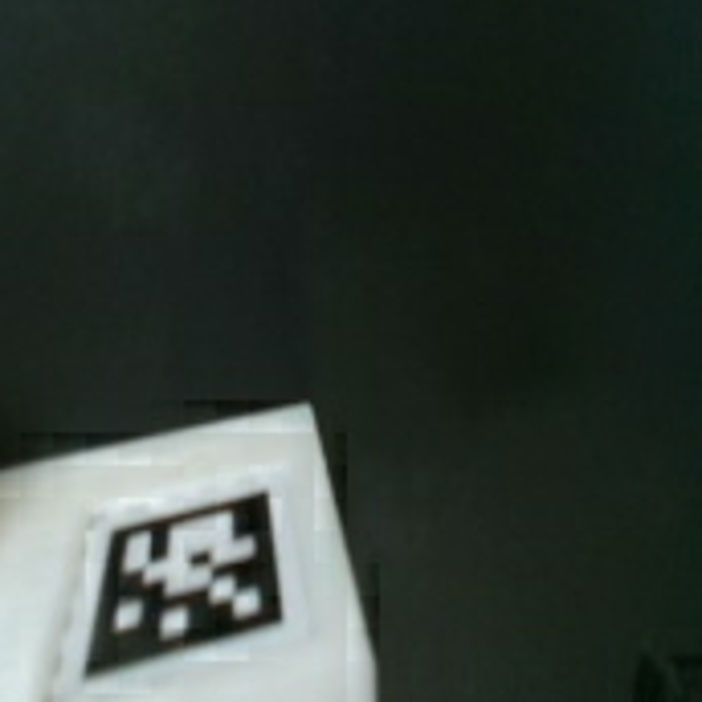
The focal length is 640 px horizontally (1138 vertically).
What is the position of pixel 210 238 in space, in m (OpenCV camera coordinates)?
(-0.021, -0.009, 0.095)

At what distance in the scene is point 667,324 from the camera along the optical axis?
113 millimetres

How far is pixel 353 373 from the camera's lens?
10.3 centimetres

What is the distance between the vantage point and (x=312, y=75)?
0.095m

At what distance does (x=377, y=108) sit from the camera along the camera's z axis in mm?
97

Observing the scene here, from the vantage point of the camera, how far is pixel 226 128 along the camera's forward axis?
9.3cm

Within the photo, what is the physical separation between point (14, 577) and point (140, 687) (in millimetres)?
24

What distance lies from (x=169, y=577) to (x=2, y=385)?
43mm

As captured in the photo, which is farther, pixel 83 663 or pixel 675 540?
pixel 675 540

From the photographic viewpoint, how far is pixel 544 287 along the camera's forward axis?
0.107 meters

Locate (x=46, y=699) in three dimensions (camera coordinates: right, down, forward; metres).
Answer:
(-0.031, 0.020, 0.064)

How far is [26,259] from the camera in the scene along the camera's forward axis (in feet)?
0.297

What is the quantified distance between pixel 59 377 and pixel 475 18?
6.9 cm

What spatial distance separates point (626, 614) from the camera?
0.396 ft

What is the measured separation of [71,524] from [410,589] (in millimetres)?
57

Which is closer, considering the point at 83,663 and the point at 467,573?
the point at 83,663

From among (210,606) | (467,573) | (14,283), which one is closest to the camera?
(210,606)

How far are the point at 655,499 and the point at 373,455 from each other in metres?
0.052

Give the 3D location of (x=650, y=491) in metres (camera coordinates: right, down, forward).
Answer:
(0.053, 0.014, 0.118)

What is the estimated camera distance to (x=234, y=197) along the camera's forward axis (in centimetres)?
9.5

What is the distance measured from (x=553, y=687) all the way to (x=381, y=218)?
2.35 inches

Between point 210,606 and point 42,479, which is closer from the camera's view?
point 210,606

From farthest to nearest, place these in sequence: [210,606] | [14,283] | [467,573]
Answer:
[467,573] > [14,283] > [210,606]
